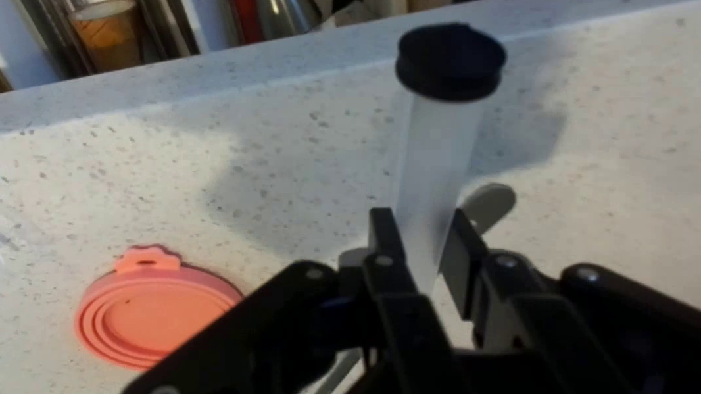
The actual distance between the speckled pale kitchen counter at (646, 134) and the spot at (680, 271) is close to 14.0 cm.
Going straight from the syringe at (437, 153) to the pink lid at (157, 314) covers 20.0 cm.
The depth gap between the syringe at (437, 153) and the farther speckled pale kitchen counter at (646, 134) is 9.7 cm.
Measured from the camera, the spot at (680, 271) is 32.4 cm away.
